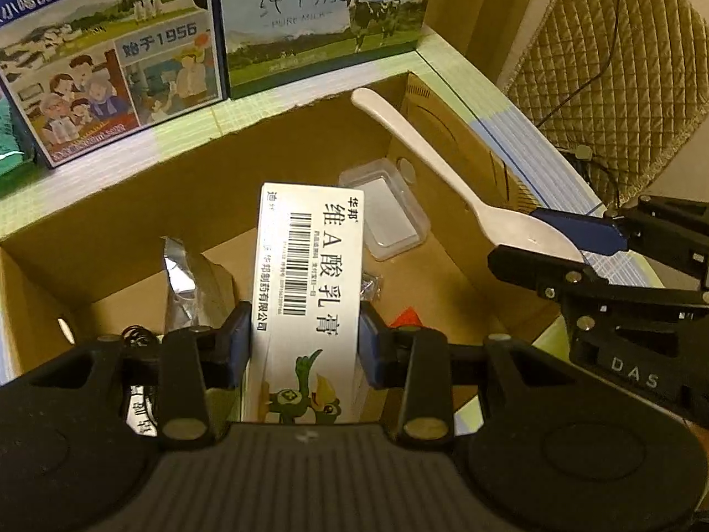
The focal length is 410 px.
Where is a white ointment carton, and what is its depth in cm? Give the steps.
Position in the image: (309, 276)
Edge pixels: (252, 302), (358, 306)
Apparent span = √((358 - 252)² + (306 - 302)²) = 106 px
Actual span ≈ 3.8 cm
Depth = focal length · actual span / apparent span = 410 · 3.8 / 106 = 14.7 cm
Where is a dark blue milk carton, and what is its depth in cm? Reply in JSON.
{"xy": [87, 11], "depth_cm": 29.1}
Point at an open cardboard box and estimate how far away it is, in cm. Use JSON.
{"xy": [210, 183], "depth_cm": 28.7}
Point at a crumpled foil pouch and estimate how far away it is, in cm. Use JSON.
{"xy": [187, 276], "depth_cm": 26.1}
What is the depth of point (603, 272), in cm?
36.3
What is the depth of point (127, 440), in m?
0.052
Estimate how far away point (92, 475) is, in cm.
4.3
